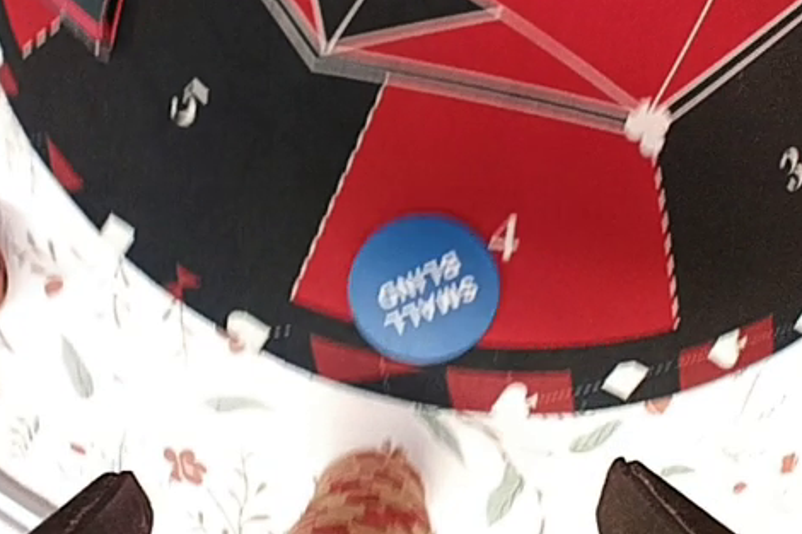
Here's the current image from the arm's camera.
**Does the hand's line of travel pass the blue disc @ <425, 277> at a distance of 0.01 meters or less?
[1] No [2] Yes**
[1]

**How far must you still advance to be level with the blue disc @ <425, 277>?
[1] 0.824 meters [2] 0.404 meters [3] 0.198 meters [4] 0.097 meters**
[4]

